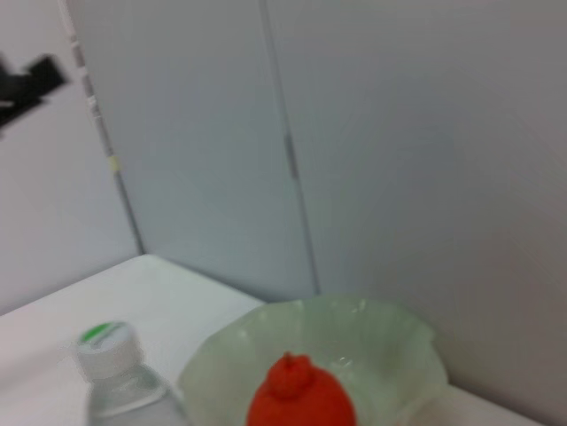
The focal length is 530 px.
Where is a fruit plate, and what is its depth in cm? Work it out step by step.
Location: (390, 355)
Edges: (190, 361), (439, 361)
Size in the image = 439 - 190 = 249 px
Actual size ≈ 21.0 cm
Depth = focal length * actual size / size in the image = 530 * 21.0 / 249 = 44.7 cm
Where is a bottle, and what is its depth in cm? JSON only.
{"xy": [116, 373], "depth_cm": 28.9}
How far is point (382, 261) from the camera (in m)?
0.509
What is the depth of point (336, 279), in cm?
56.8
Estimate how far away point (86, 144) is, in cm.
80.0
